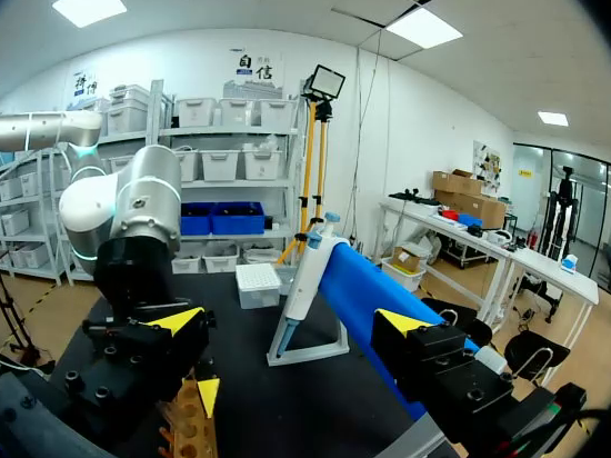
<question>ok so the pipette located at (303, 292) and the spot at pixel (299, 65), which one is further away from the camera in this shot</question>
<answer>The spot at pixel (299, 65).</answer>
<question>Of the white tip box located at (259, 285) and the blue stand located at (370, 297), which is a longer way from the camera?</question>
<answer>The white tip box.</answer>
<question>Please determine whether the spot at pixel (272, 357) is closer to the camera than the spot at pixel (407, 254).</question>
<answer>Yes.</answer>
